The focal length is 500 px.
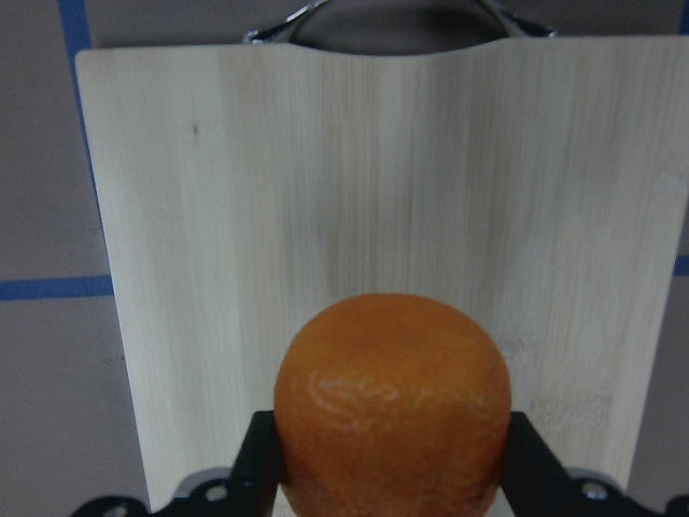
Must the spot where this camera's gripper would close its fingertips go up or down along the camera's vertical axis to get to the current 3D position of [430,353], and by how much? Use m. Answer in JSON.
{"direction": "up", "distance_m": 0.032}

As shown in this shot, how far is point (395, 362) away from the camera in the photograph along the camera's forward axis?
13.5 cm

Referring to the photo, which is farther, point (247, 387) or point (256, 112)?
point (247, 387)

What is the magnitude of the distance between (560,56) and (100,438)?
0.271 metres

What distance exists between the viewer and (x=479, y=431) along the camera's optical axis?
0.134 metres

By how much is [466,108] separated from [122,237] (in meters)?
0.151

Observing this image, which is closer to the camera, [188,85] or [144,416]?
[188,85]

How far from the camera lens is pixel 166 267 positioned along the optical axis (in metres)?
0.215

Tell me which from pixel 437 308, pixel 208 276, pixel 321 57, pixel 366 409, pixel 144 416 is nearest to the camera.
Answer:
pixel 366 409

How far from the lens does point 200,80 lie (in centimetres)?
19.2

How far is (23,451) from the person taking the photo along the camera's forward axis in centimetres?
25.5

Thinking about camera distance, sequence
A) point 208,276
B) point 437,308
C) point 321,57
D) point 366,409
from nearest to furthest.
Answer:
point 366,409 → point 437,308 → point 321,57 → point 208,276

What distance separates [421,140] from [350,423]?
11.6 cm

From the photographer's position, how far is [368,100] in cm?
19.3

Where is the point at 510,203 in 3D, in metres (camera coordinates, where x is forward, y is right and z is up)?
(0.204, 0.067, 0.024)

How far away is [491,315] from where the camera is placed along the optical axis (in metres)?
0.220

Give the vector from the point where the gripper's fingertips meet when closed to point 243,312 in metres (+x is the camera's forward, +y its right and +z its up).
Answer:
(0.061, -0.058, 0.034)

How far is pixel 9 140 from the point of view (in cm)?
20.5

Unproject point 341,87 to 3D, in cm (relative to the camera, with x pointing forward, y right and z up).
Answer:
(19.2, -0.2, 6.6)

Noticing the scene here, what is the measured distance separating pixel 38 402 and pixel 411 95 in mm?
228

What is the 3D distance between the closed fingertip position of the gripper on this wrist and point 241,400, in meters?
0.097

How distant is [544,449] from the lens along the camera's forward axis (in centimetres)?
12.8

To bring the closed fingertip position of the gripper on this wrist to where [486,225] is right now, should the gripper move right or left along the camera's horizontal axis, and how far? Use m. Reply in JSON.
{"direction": "right", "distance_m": 0.045}

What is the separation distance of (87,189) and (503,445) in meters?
0.188

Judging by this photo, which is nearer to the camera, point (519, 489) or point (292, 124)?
point (519, 489)

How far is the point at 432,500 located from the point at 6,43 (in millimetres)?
222

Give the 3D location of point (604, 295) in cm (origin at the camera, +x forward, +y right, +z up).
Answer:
(21.7, 11.2, -1.5)
